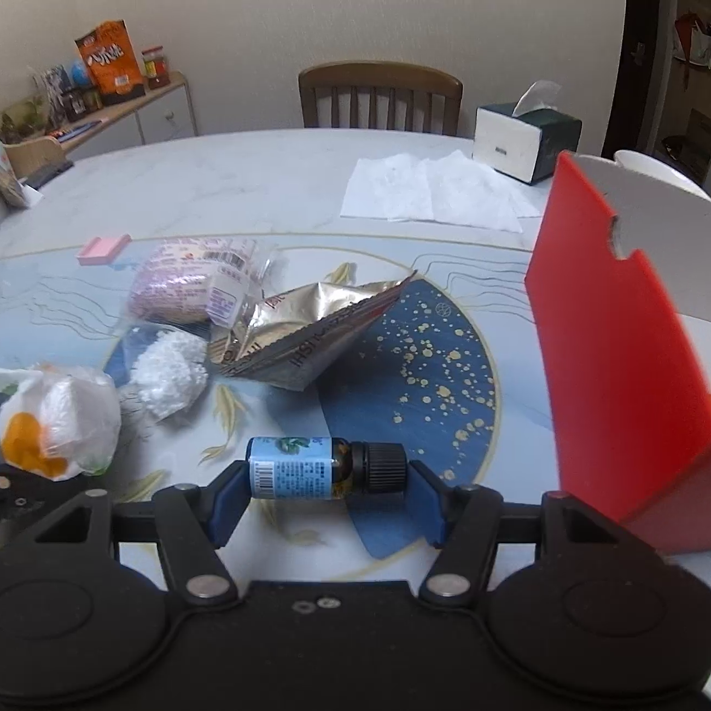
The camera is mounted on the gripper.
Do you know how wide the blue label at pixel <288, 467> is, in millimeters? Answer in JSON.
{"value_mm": 27}
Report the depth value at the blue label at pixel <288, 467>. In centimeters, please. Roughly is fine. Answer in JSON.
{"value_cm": 13}
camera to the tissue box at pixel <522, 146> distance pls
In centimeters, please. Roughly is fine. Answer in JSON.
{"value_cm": 36}
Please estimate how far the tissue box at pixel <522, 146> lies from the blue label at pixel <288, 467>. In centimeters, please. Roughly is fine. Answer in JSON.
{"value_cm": 43}
